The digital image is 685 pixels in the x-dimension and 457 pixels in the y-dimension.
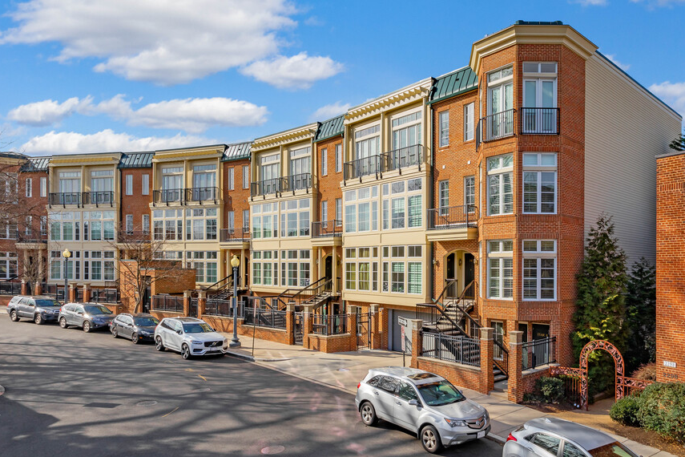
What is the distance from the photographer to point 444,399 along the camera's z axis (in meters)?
13.8

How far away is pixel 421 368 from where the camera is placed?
2016 centimetres

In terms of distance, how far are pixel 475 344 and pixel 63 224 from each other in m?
41.4

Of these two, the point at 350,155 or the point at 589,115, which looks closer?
the point at 589,115

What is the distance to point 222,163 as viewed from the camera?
42.9 metres

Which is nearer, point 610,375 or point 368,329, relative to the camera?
point 610,375

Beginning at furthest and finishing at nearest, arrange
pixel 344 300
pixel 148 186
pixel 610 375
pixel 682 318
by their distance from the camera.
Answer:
pixel 148 186 → pixel 344 300 → pixel 610 375 → pixel 682 318

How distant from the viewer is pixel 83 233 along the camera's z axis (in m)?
46.6

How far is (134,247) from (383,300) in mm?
21117

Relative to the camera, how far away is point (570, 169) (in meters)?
20.9

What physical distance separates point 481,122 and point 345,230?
11.5m

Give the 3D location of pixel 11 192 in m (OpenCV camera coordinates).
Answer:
(-13.74, -1.49, 21.46)

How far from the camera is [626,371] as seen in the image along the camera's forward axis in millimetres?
20602

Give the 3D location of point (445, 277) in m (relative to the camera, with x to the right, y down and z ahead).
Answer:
(5.03, 2.38, 25.57)

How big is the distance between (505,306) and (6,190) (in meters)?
22.8

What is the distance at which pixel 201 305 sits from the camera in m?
32.1

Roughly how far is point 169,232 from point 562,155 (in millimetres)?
33586

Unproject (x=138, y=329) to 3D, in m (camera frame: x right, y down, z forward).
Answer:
(-10.50, 5.19, 26.92)

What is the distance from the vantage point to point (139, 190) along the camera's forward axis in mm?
45989

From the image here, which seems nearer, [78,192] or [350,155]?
[350,155]

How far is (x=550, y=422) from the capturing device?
11848mm

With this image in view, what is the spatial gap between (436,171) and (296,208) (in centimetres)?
1259

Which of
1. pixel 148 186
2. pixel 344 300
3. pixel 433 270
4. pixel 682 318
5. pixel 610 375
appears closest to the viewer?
pixel 682 318
